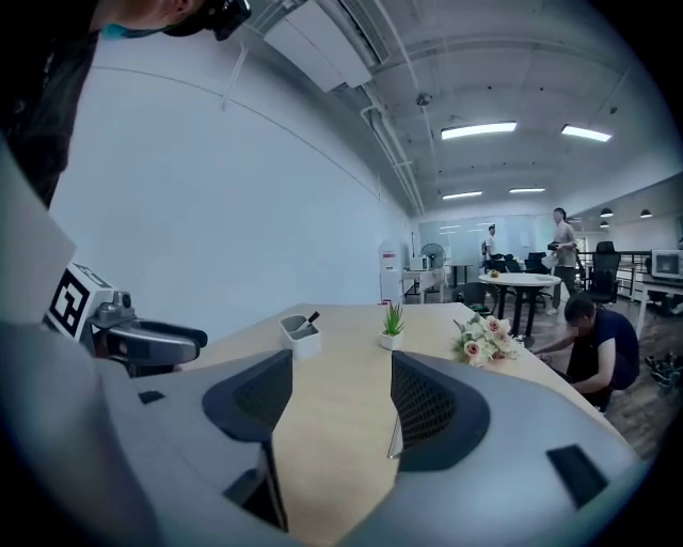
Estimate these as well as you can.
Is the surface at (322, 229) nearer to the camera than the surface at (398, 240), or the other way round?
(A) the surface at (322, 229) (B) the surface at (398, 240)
(A)
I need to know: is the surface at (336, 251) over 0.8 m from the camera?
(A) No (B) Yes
(B)
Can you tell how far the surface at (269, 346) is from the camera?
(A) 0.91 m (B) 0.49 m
(B)
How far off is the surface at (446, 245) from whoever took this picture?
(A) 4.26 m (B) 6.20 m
(A)
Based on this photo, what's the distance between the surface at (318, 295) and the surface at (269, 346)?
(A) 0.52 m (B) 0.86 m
(B)
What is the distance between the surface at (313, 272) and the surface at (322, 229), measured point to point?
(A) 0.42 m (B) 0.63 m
(A)
